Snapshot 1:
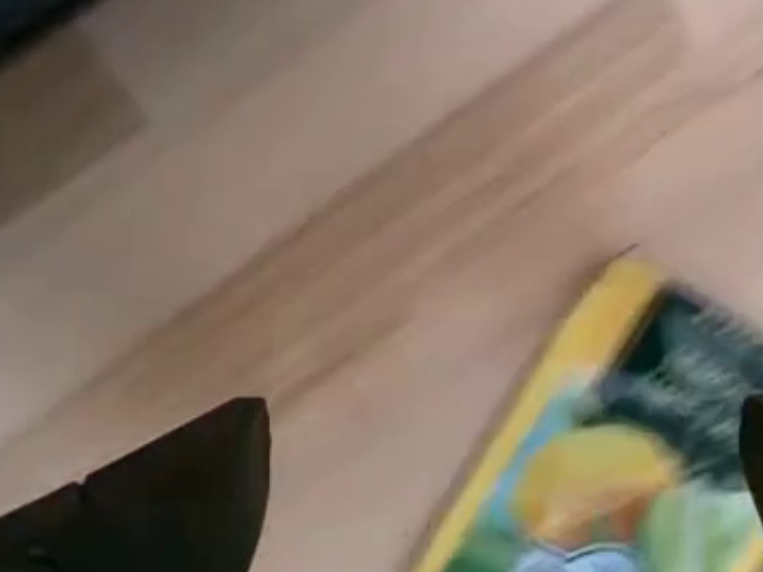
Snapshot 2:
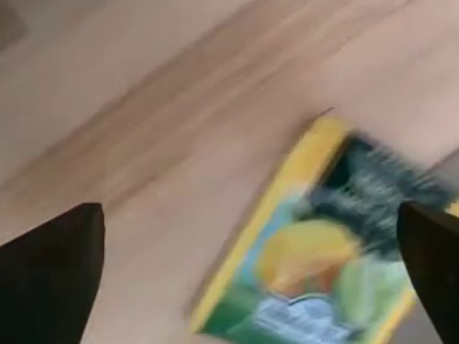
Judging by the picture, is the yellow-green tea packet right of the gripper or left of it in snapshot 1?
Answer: Right.
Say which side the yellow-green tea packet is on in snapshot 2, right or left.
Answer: Right.
